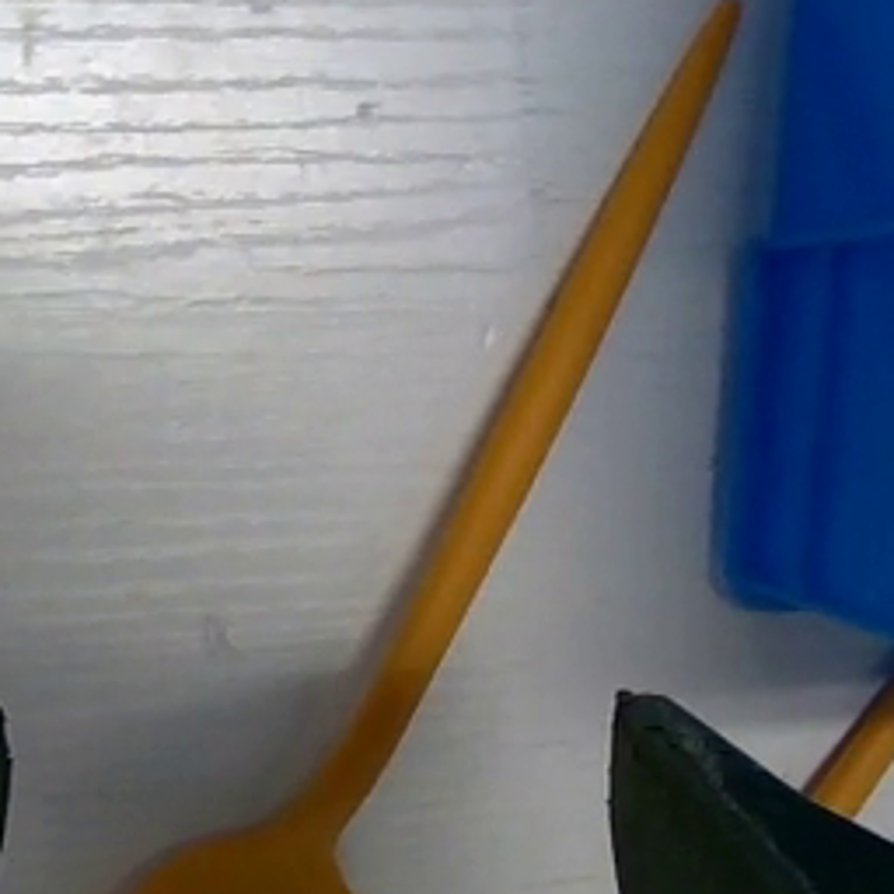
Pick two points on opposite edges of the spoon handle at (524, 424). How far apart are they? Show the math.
Physical size ≈ 12.9 cm
Endpoints: (322, 827), (737, 3)
Apparent size = √((737 - 322)² + (827 - 3)²) = 923 px
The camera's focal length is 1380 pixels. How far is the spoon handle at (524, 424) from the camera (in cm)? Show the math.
Distance = focal length · physical size / apparent size = 1380 · 12.9 / 923 = 19.3 cm
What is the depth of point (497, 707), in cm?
20.2
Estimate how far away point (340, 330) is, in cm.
18.4
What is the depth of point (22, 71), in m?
0.165
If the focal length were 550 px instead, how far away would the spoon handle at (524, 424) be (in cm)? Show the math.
Distance = focal length · physical size / apparent size = 550 · 12.9 / 923 = 7.7 cm
